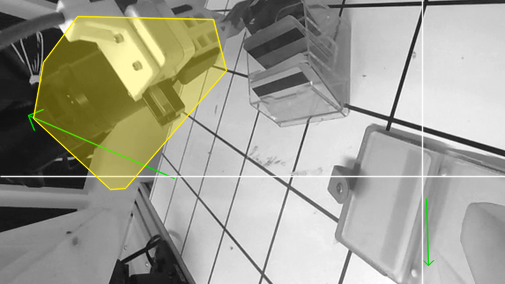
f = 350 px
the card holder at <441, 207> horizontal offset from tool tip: 0.104 meters right.
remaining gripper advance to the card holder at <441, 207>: 0.106 meters.
